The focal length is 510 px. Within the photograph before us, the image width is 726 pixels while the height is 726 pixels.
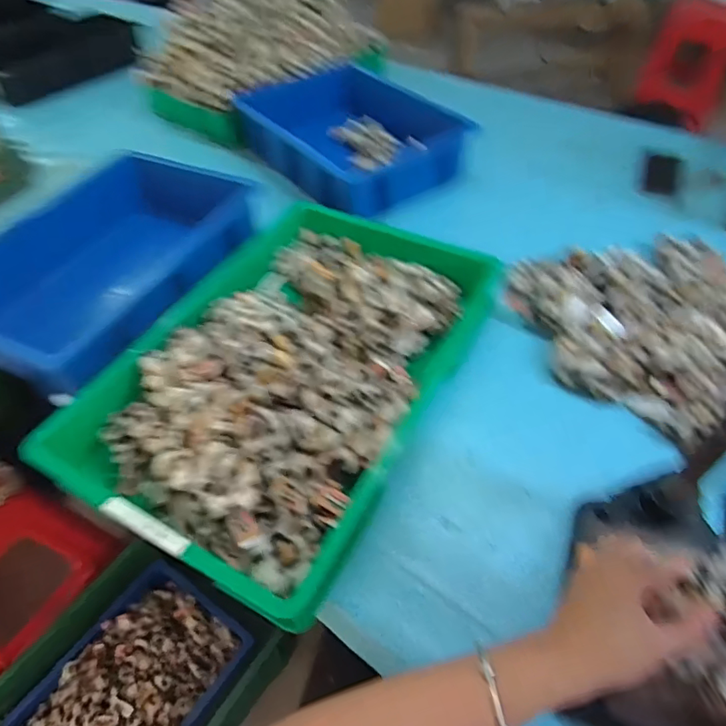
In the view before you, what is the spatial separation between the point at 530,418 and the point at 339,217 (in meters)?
0.44

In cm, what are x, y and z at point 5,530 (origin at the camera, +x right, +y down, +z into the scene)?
(-72.0, 33.8, 102.8)

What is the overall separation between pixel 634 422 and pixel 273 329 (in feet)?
1.55

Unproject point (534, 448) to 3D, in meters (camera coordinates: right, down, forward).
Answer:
(0.215, 0.107, 0.640)

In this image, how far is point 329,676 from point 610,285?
0.64 m

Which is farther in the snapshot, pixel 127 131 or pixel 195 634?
pixel 127 131

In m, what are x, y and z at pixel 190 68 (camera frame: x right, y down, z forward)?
(-0.374, -0.639, 1.108)

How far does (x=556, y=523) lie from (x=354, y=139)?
2.780 feet

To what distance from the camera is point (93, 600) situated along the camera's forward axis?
3.770ft

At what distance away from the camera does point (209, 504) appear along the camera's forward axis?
1.717ft

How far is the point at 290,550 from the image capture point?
52.2 centimetres

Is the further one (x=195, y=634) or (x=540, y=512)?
(x=195, y=634)

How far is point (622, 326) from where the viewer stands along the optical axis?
707mm

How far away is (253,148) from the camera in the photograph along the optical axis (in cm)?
111.2

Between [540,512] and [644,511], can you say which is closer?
[644,511]

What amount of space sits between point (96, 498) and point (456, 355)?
46.7cm

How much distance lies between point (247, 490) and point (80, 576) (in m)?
0.89

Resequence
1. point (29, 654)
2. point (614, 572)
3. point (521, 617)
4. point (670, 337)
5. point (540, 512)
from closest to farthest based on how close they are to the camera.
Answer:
point (614, 572) → point (521, 617) → point (540, 512) → point (670, 337) → point (29, 654)

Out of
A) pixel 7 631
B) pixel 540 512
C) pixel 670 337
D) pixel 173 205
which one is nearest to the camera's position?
pixel 540 512

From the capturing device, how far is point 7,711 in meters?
1.02

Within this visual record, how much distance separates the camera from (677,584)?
40.9cm

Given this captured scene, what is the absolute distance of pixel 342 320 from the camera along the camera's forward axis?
693mm

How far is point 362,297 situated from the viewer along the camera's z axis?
68.7cm
